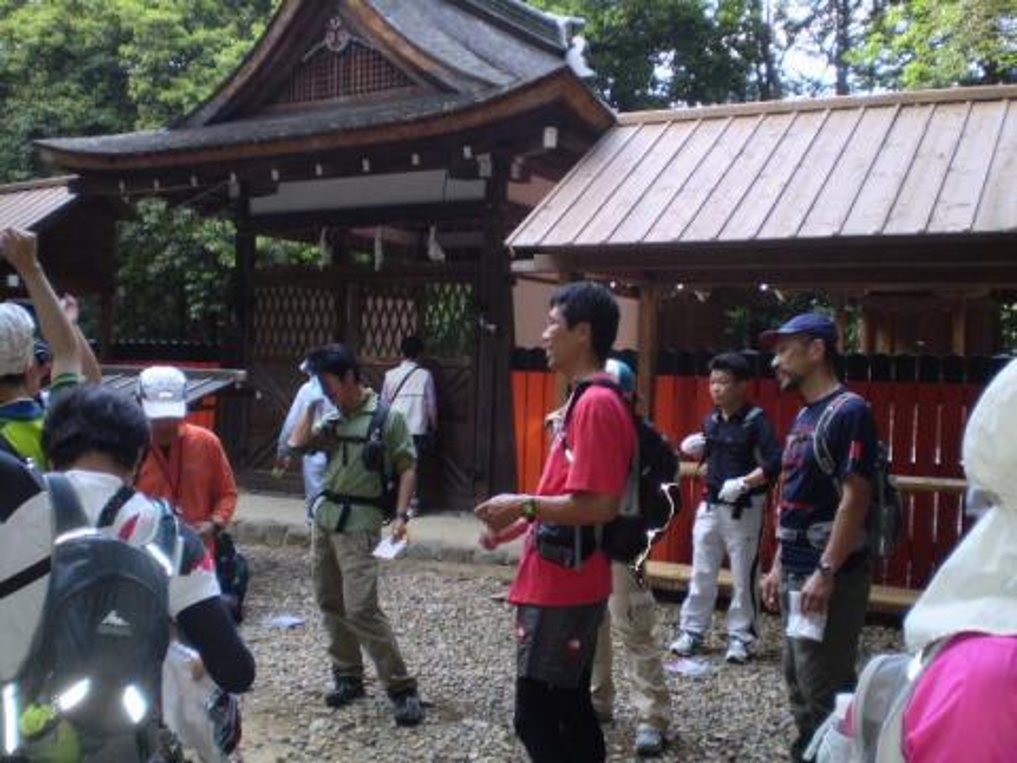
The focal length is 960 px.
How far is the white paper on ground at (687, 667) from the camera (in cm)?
540.8
